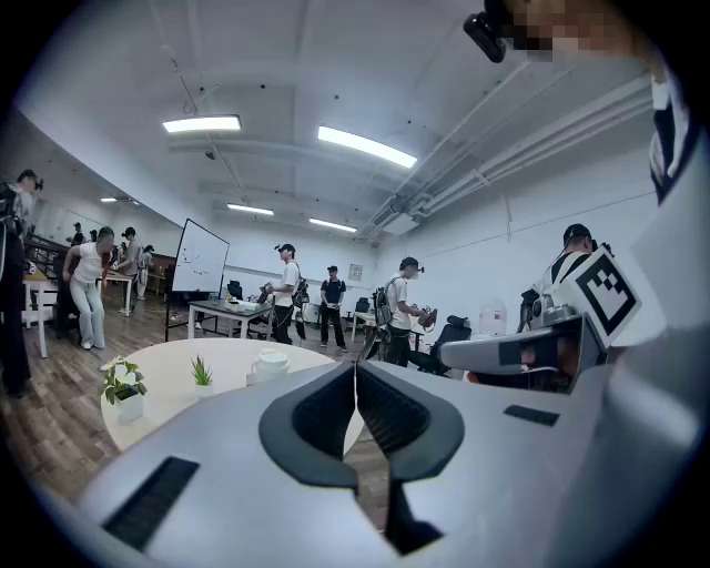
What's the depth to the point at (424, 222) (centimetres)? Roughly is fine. Looks like 350 centimetres.
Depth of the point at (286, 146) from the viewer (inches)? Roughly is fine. It's roughly 87 inches from the lens.
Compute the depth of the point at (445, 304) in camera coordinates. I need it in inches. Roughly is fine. I'd estimate 104 inches.
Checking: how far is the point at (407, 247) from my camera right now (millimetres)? Approximately 4030 millimetres.
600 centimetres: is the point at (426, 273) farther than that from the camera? No.
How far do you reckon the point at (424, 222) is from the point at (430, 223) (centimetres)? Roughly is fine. Roughly 25 centimetres in a straight line.
